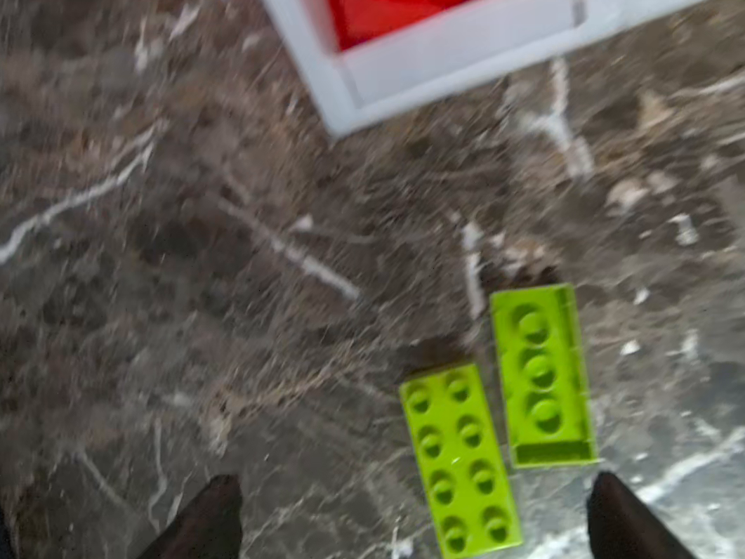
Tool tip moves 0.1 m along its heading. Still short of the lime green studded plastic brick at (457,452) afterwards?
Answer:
No.
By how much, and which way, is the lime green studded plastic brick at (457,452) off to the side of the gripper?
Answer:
Right by 0.020 m.
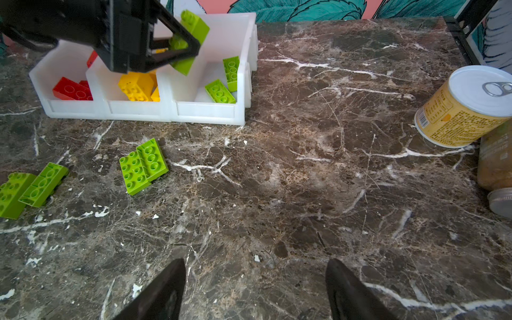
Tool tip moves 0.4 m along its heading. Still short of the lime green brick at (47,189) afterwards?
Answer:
No.
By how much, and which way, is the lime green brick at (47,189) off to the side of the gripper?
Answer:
Left by 0.314 m.
